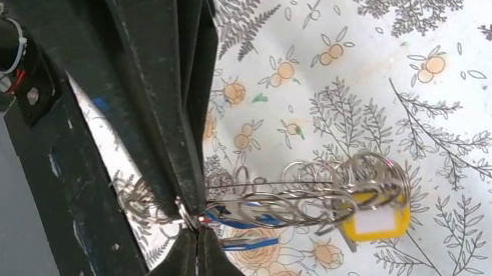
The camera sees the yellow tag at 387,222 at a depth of 9.5 inches.
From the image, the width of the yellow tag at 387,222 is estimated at 0.7 inches.
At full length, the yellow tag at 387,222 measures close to 1.6 inches.
